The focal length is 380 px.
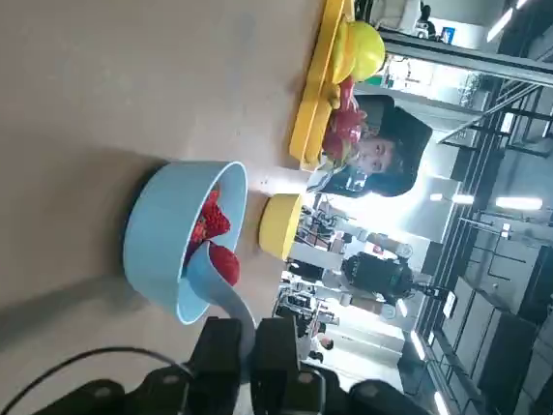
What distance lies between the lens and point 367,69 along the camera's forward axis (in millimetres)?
724

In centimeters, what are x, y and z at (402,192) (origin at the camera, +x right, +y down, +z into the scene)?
(58.3, -6.7, 173.2)

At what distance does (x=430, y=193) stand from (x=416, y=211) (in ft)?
1.265

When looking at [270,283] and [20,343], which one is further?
[270,283]

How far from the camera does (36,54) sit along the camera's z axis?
5.78 inches

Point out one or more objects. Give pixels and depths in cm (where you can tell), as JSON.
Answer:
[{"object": "spoon", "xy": [215, 280]}, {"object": "strawberry", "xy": [222, 262]}, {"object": "blue bowl", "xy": [160, 238], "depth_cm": 21.2}]

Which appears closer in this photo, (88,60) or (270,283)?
(88,60)

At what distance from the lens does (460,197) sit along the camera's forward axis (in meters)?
6.368

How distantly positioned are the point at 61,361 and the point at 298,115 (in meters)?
0.537

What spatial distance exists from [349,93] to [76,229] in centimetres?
60.4

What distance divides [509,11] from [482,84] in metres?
1.070

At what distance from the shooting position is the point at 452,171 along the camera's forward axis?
644.3 cm

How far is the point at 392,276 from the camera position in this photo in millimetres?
2409

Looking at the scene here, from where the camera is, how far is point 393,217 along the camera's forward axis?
6632 millimetres

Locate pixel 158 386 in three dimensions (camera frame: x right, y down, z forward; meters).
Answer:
(-0.031, 0.047, 0.097)

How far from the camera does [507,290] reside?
18.701 feet

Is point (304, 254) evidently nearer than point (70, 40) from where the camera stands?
No

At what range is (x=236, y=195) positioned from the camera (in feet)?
1.011
